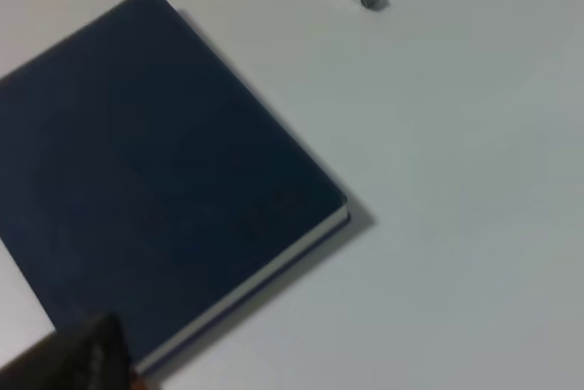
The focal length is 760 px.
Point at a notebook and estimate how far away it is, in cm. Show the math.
Position in the image: (139, 166)
Edges: (20, 269), (249, 90)
Span in the image = √((249 − 20)² + (269 − 90)²) = 291 px
True span ≈ 16.0 cm
Distance = focal length × true span / span in the image = 760 × 16.0 / 291 = 41.8 cm
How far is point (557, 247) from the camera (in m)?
0.42
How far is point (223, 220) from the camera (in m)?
0.42
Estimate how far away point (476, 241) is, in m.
0.43
